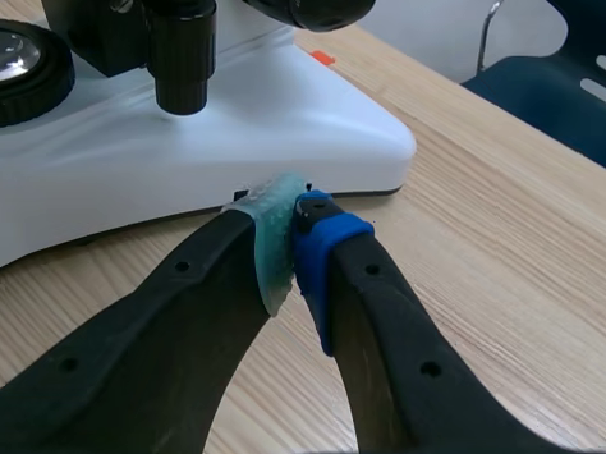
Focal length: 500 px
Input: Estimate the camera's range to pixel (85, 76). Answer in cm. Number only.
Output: 22.7
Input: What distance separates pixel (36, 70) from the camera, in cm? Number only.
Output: 20.7
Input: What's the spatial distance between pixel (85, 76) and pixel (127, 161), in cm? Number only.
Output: 4.4
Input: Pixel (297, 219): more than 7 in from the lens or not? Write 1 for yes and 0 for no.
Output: 0
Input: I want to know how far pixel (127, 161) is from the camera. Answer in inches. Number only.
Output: 8.9
